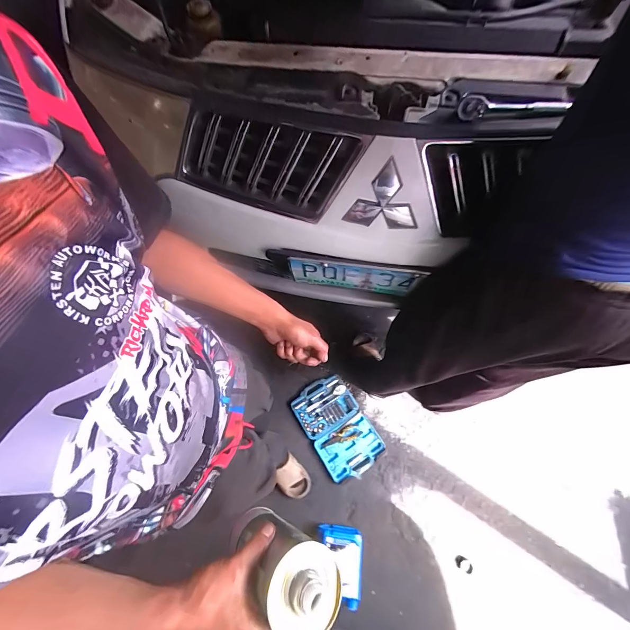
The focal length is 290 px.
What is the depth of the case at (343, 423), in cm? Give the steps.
Endpoints: (308, 384), (364, 472)
Real span ≈ 43.2 cm
Apparent span = √((364 − 308)² + (472 − 384)²) = 104 px
Distance = focal length × real span / apparent span = 290 × 43.2 / 104 = 120.5 cm
